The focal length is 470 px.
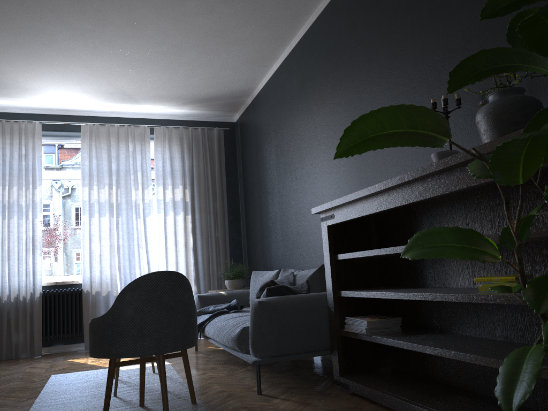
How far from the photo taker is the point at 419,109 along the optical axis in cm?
107

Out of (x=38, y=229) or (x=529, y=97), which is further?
(x=38, y=229)

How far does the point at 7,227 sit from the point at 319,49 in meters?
4.08

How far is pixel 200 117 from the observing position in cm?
663

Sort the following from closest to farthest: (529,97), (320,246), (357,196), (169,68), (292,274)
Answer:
1. (529,97)
2. (357,196)
3. (292,274)
4. (320,246)
5. (169,68)

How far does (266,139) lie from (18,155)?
2945 millimetres

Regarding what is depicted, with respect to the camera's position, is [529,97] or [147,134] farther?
[147,134]

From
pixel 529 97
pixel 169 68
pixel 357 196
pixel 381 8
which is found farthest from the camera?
pixel 169 68

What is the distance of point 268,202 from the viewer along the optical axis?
549 centimetres

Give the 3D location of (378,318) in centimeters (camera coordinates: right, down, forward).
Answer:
(61, 62, 279)

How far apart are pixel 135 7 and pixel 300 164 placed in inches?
77.7

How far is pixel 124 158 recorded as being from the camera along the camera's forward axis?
606cm

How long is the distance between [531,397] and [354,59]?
2509 millimetres

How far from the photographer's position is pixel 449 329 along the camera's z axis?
8.41 feet

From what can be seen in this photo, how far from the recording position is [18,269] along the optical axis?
5448mm

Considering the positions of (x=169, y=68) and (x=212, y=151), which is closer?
(x=169, y=68)

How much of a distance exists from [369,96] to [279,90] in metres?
1.89

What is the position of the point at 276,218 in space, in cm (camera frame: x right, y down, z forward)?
(3, 6, 526)

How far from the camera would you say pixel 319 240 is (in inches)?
166

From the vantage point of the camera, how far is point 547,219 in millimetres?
1976

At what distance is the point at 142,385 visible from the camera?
2902mm

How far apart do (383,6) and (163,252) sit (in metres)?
4.05

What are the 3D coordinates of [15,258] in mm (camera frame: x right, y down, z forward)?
(-2995, 522, 5492)
